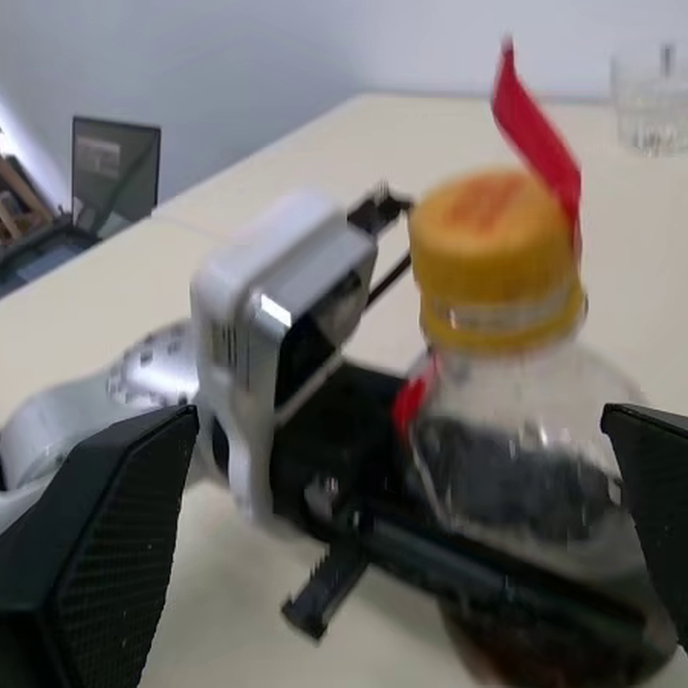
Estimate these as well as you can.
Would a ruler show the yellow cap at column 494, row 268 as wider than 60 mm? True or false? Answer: false
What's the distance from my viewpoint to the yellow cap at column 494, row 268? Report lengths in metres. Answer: Looks like 0.107 m.
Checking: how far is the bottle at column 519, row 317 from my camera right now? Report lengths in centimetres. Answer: Roughly 11.3 cm.
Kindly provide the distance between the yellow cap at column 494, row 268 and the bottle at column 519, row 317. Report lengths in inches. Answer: Close to 0.5 in.
